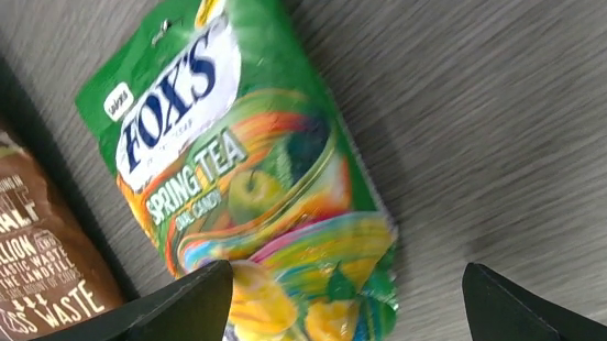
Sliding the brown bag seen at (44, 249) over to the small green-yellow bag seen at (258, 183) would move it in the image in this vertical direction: up.
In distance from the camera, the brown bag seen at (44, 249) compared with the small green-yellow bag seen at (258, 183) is farther.
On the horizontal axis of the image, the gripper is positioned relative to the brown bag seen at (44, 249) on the right.
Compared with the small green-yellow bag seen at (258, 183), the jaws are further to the right in the image.
